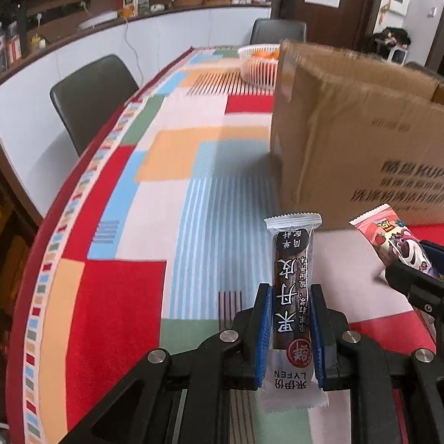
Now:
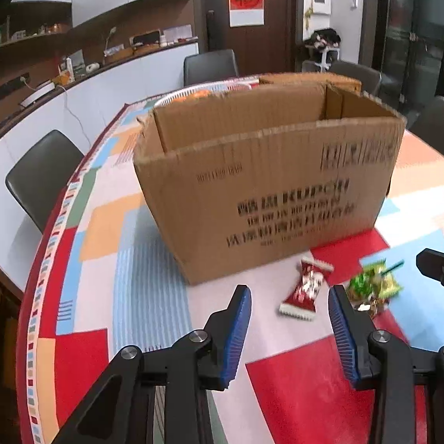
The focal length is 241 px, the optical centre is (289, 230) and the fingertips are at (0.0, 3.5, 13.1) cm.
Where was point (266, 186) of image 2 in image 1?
[414, 153]
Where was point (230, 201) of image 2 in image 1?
[383, 154]
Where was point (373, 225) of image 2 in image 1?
out of view
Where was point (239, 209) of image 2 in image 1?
[384, 166]
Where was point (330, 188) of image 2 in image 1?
out of view
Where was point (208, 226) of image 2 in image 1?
[351, 171]
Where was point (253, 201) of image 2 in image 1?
[398, 163]
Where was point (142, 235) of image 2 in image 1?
[224, 167]
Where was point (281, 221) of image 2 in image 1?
[403, 191]
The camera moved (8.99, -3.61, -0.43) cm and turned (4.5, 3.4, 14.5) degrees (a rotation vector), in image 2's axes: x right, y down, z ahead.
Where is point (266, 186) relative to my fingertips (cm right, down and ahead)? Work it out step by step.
Same point in image 1: (414, 153)
Lens distortion: too large to triangulate
Estimated depth: about 18.1 cm
Right of the camera = (x - centre x) * depth / focal length = (266 - 289) * 18.1 / 241 = -1.7 cm
Down from the camera = (y - centre y) * depth / focal length = (186 - 230) * 18.1 / 241 = -3.3 cm
From the fingertips = (right, down, depth) - fingertips = (-1.7, -3.3, 18.1) - (0.0, 3.5, 13.1) = (-1.7, -6.8, 5.0) cm
Between the fingers? no
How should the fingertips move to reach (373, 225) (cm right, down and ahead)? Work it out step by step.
Same point in image 1: out of view, so can't triangulate
Estimated depth: about 28.8 cm
Right of the camera: about 10.5 cm
Down from the camera: about -0.7 cm
From the fingertips = (right, down, depth) - fingertips = (10.5, -0.7, 28.8) - (0.0, 3.5, 13.1) = (10.5, -4.2, 15.7) cm
Between the fingers? no
